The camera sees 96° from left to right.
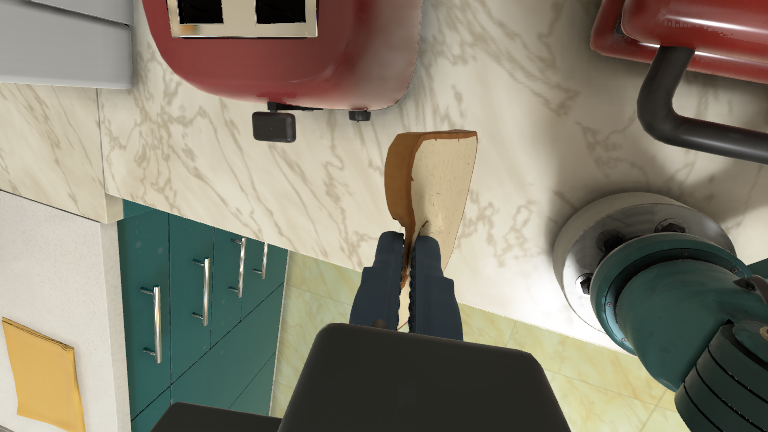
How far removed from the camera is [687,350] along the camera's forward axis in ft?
0.749

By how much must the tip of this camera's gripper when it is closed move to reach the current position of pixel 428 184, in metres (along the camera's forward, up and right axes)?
(-0.010, 0.030, 0.009)

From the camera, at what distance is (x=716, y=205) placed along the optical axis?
345 mm

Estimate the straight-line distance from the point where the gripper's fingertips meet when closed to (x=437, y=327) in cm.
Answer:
6.9

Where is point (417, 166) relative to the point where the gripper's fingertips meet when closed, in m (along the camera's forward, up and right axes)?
(-0.019, 0.037, 0.003)

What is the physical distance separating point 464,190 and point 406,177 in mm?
83

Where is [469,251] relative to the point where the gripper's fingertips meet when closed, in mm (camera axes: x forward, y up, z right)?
(254, -27, 92)

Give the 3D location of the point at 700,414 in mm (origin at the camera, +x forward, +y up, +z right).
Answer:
(194, -111, 177)

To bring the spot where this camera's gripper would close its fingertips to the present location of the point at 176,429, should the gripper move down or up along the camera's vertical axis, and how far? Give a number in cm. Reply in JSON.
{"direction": "down", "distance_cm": 1.7}

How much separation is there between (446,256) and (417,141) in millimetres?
110

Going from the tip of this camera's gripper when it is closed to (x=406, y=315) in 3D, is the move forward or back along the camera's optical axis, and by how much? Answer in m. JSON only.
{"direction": "forward", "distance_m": 0.031}

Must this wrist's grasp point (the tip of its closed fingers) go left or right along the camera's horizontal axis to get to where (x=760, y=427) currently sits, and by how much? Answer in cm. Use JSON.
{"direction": "right", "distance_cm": 17.4}

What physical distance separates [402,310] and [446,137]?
92 millimetres

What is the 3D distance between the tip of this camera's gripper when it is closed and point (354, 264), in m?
0.306

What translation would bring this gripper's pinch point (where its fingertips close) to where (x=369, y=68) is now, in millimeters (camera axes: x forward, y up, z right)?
(72, 118, -21)

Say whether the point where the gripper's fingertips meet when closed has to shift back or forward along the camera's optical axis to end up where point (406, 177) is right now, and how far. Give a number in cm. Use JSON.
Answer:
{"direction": "back", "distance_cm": 2.3}

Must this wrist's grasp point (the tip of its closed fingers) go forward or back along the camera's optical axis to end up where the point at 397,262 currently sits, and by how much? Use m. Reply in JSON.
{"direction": "back", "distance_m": 0.032}

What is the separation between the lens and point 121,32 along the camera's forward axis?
0.430 meters

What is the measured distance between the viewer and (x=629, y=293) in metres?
0.276

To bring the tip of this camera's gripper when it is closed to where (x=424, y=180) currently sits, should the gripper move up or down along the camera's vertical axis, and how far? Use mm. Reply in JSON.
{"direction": "up", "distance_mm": 32}
